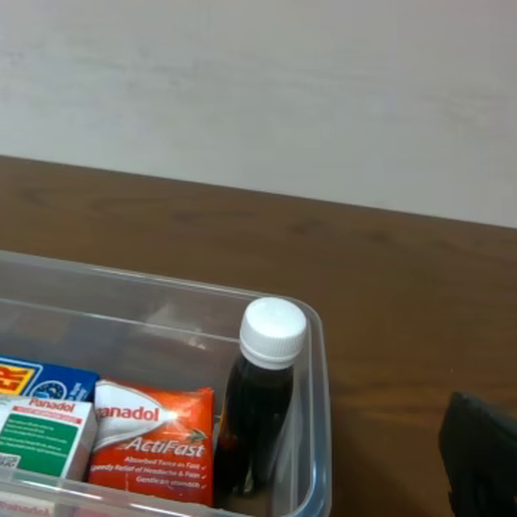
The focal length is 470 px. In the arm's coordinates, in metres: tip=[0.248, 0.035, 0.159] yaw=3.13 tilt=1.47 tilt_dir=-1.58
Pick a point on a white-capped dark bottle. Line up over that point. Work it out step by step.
White-capped dark bottle: pixel (264, 391)
Where the gripper would land: below the image
Gap right in the image: about 0.027 m
Gap up in the image: about 0.091 m
Image right, in the arm's axes = (cos(yaw), sin(yaw)) = (cos(3.13), sin(3.13)) = (-1.000, 0.012)
Image up, in the arm's axes = (-sin(yaw), cos(yaw)) = (-0.012, -1.000)
Move = gap right * image right + gap up * image up = 0.027 * (-1.000, 0.012) + 0.091 * (-0.012, -1.000) = (-0.028, -0.091) m
Target = tip + move = (0.248, 0.035) + (-0.028, -0.091) = (0.220, -0.056) m
Distance to move = sqrt((-0.028)^2 + (-0.091)^2) = 0.095 m
Lined up already (within 0.02 m)? 0.095 >= 0.02, so no
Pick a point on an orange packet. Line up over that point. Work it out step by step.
Orange packet: pixel (154, 441)
Where the gripper would land: below the image
Gap right in the image: about -0.026 m
Gap up in the image: about 0.092 m
Image right, in the arm's axes = (cos(yaw), sin(yaw)) = (cos(3.13), sin(3.13)) = (-1.000, 0.012)
Image up, in the arm's axes = (-sin(yaw), cos(yaw)) = (-0.012, -1.000)
Move = gap right * image right + gap up * image up = -0.026 * (-1.000, 0.012) + 0.092 * (-0.012, -1.000) = (0.025, -0.092) m
Target = tip + move = (0.248, 0.035) + (0.025, -0.092) = (0.273, -0.057) m
Distance to move = sqrt(0.025^2 + (-0.092)^2) = 0.095 m
Lined up already (within 0.02 m)? 0.095 >= 0.02, so no
